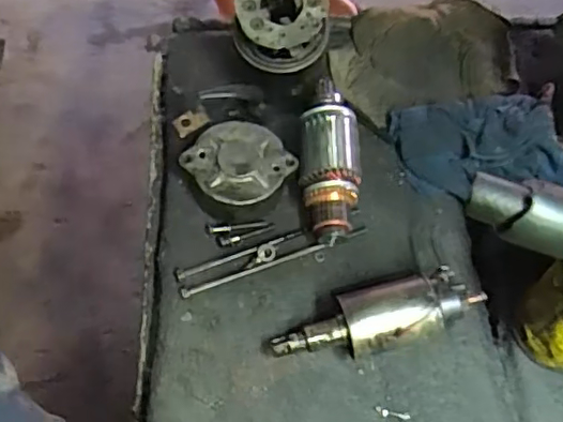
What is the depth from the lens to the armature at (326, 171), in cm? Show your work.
Edges: (328, 78), (327, 245)
Actual size parallel to the image plane: about 14.3 cm
Size in pixels = sqrt((328 - 327)^2 + (245 - 78)^2) = 167 px
Focal length: about 630 px
Distance = focal length * actual size / size in pixels = 630 * 14.3 / 167 = 53.9 cm
